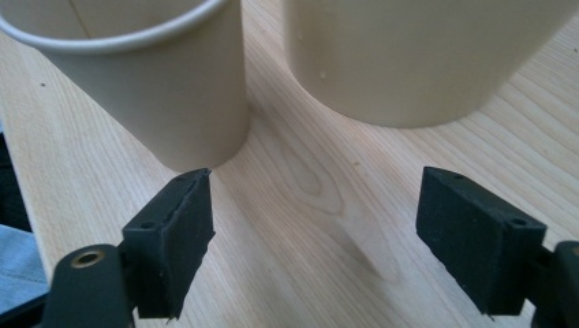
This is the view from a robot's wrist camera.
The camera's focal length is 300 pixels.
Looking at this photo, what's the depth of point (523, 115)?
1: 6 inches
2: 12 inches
1
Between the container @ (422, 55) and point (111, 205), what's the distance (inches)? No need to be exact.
6 inches
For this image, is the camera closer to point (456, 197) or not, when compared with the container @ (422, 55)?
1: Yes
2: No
1
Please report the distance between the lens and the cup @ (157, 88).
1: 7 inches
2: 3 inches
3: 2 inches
2
